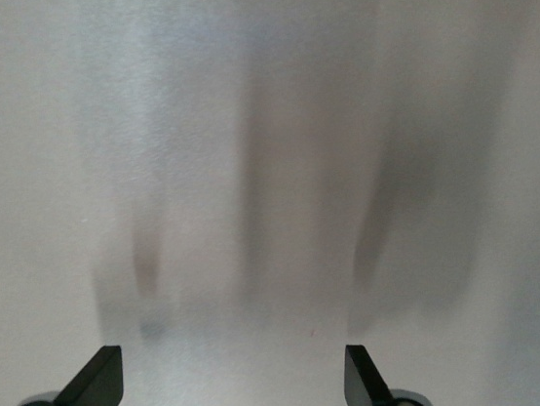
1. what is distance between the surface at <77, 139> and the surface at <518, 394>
~23.5 cm
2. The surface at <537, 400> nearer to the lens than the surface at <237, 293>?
Nope
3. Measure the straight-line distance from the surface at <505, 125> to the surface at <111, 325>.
~18.4 cm
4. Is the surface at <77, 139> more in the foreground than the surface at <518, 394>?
Yep
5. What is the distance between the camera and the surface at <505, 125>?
~14.9 cm
